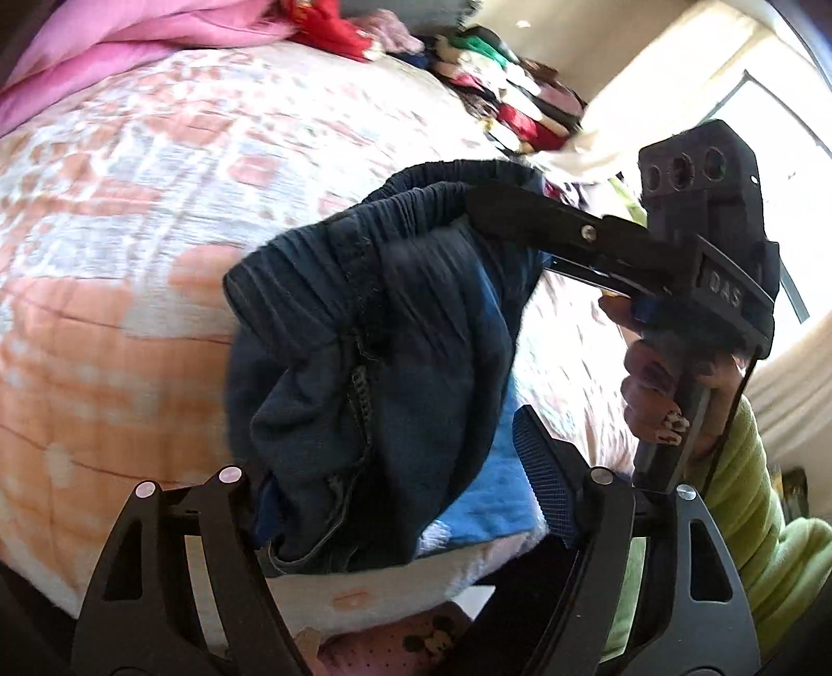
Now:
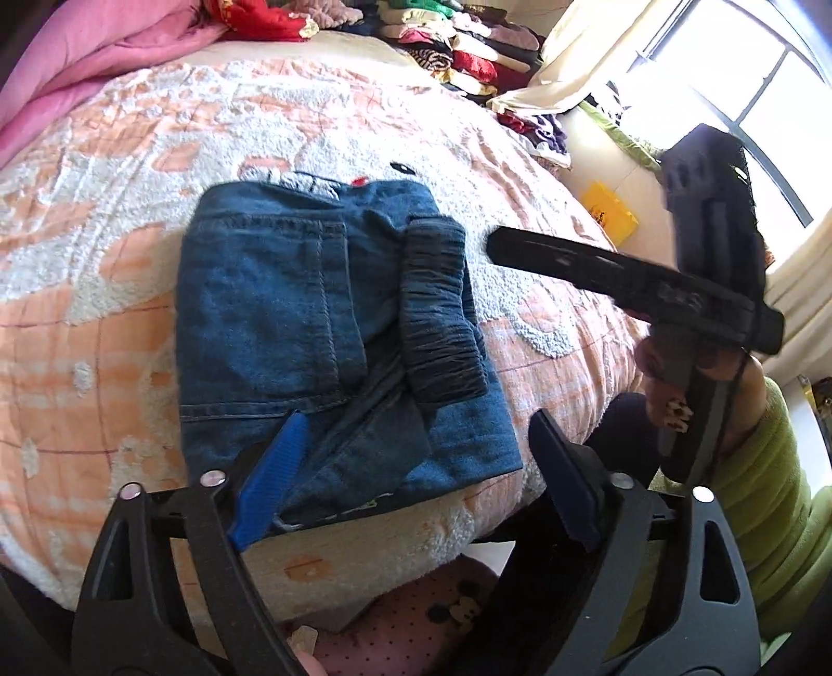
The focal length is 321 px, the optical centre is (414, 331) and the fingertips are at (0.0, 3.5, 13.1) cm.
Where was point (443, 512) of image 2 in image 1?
[464, 558]
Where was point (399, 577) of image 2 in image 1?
[418, 608]
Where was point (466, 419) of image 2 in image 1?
[497, 486]
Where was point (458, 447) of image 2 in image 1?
[492, 508]
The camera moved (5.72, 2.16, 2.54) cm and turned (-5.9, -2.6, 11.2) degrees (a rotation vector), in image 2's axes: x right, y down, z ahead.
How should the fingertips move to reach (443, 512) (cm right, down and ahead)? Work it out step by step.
In image 1: (464, 558)
Lens distortion: too large to triangulate
Depth ≈ 17.5 cm
Right of the camera ≈ 1.8 cm
Down from the camera ≈ 11.2 cm
Offset = (right, down, depth) − fingertips = (1.8, 11.2, 17.5) − (0.0, 3.5, 13.1) = (1.8, 7.7, 4.4) cm
If I closed now, would that point be between the fingertips? no
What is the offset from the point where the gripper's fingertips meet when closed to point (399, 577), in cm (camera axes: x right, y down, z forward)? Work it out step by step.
In image 1: (418, 608)
Lens distortion: too large to triangulate
Depth ≈ 15.9 cm
Right of the camera ≈ -1.0 cm
Down from the camera ≈ 15.6 cm
Offset = (right, down, depth) − fingertips = (-1.0, 15.6, 15.9) − (0.0, 3.5, 13.1) = (-1.0, 12.1, 2.8) cm
If I closed now, would that point be between the fingertips? no
